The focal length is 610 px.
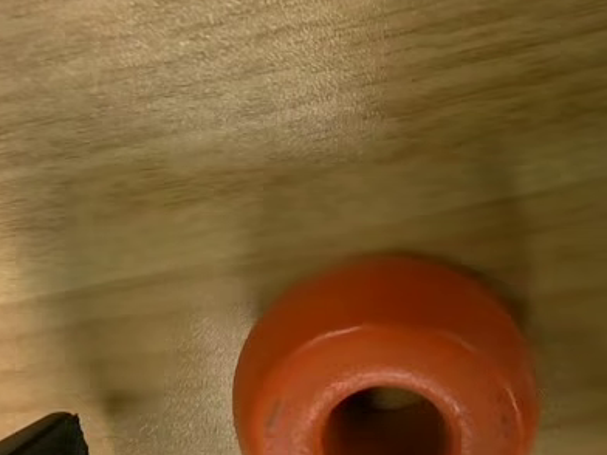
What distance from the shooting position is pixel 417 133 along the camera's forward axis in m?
0.083

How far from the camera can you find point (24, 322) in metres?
0.102

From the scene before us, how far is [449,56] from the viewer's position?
7.9cm

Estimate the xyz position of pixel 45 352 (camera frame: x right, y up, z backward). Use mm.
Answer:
(-42, -20, -103)

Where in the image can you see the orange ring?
(282, 413)

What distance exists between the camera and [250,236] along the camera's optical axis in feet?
0.300

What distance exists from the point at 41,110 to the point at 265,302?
42 mm

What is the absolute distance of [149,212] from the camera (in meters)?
0.092

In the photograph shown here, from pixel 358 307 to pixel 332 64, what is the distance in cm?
3.2

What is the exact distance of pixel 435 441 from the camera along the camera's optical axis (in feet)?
0.277

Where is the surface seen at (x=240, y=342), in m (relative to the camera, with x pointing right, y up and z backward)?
(-0.010, -0.018, -0.098)

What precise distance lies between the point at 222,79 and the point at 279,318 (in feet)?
0.109

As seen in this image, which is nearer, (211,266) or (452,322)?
(452,322)

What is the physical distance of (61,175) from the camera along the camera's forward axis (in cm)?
9.2

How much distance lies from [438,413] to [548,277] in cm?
2.6

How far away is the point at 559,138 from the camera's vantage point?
0.265 feet
